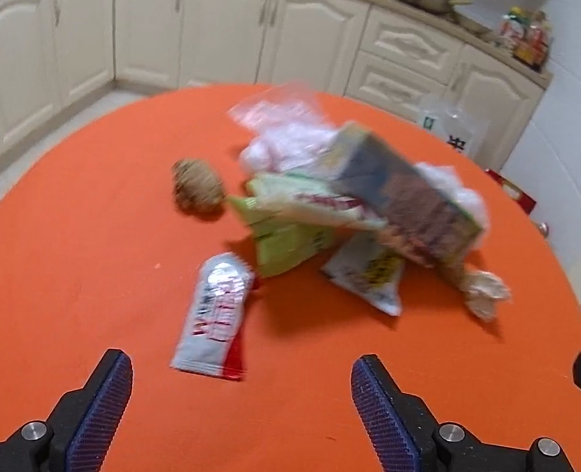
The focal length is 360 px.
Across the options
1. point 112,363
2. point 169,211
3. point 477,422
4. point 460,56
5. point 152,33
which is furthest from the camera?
point 152,33

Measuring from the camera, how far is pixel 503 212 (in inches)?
15.80

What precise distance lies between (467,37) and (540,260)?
4.539ft

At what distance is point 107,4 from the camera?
1531 millimetres

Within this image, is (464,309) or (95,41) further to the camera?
(95,41)

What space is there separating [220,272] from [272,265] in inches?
1.36

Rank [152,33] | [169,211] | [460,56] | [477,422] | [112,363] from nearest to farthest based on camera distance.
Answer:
[112,363]
[477,422]
[169,211]
[460,56]
[152,33]

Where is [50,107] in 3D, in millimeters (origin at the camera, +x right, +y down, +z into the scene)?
(-1136, -657, 1503)

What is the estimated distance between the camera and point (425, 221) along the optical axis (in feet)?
0.87

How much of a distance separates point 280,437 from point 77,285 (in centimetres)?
15.3

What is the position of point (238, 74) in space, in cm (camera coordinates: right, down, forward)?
(-23.8, -80.2, 174.9)

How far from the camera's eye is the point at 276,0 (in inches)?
57.41

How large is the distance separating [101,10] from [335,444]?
2086mm

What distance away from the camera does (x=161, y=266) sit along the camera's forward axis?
23.5 cm

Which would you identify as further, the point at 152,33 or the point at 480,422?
the point at 152,33

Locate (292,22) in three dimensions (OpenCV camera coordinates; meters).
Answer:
(0.036, -0.961, 1.510)

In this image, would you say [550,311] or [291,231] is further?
[550,311]

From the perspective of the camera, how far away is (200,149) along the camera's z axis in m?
0.33

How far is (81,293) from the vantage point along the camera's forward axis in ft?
0.68

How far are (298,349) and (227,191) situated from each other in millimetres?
141

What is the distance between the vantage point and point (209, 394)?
0.19 metres

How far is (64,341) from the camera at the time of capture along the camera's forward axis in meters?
0.18

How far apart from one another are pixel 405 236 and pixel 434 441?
20.4 cm
